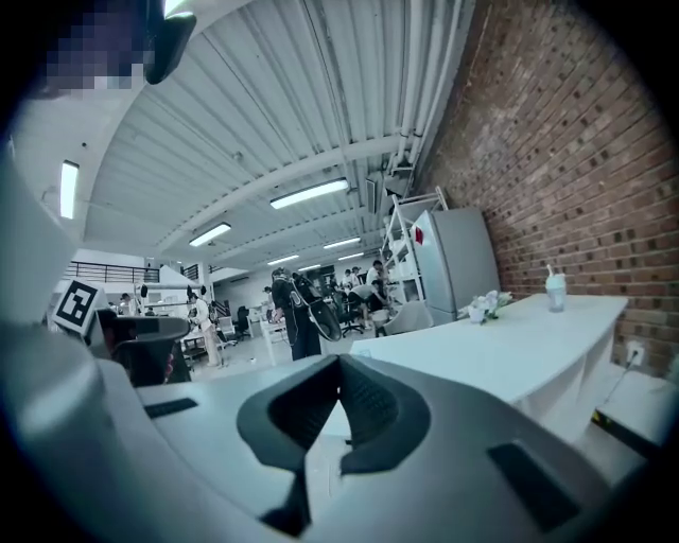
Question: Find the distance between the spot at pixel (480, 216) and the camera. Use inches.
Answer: Depth: 43.7 in.

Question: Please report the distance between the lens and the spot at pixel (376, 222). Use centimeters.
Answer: Depth: 436.6 cm.

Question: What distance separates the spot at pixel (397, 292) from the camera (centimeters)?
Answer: Looks like 303.9 cm.

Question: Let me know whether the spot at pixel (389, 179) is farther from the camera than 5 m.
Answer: no

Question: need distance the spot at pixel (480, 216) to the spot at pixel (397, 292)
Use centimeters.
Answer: That's roughly 211.8 cm.

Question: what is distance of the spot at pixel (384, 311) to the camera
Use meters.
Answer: That's 3.075 m.

